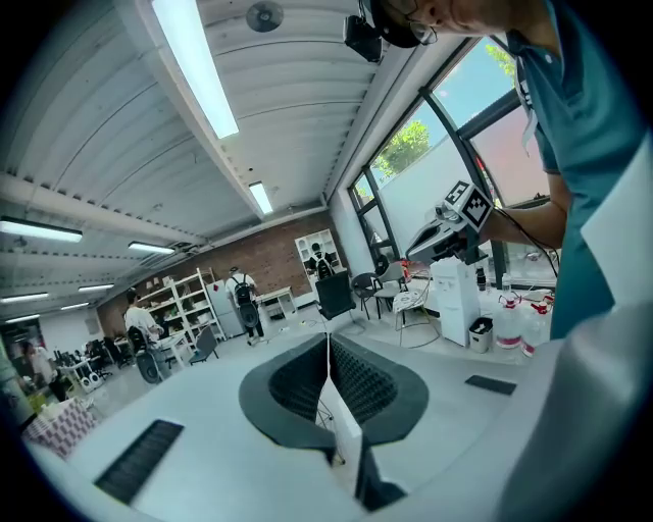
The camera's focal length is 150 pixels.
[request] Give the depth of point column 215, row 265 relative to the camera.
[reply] Around 1229 cm.
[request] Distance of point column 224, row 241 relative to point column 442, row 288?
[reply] Around 1524 cm.
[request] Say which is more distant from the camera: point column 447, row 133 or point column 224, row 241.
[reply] Point column 224, row 241.
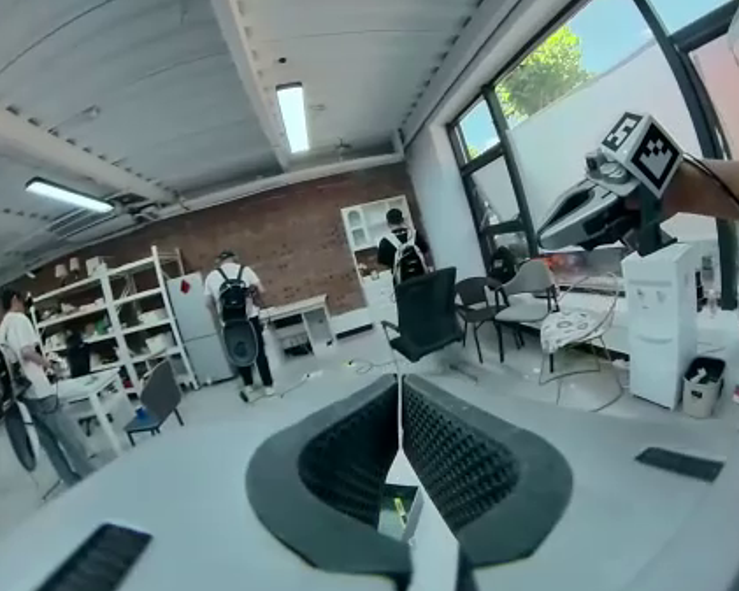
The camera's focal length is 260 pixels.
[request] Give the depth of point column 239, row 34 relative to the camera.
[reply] Around 336 cm.
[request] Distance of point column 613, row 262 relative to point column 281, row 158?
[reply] Around 1265 cm.
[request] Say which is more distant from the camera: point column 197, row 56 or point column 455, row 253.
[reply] Point column 455, row 253.
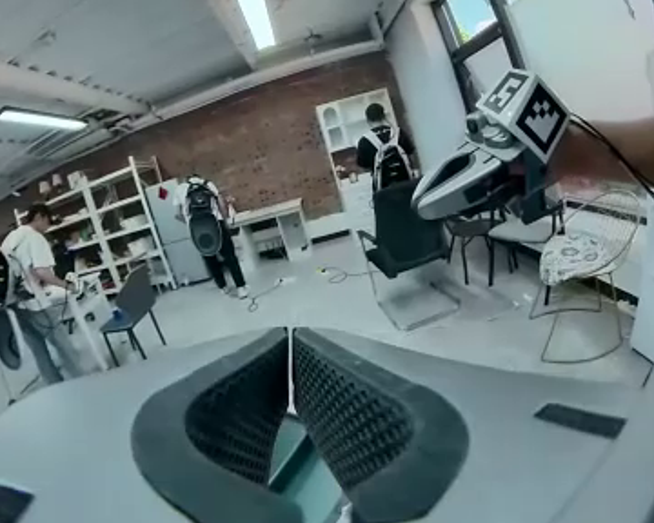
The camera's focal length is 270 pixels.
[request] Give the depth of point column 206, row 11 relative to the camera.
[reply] Around 534 cm.
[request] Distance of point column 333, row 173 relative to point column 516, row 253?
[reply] Around 808 cm.
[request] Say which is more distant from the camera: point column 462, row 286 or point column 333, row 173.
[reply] Point column 333, row 173.
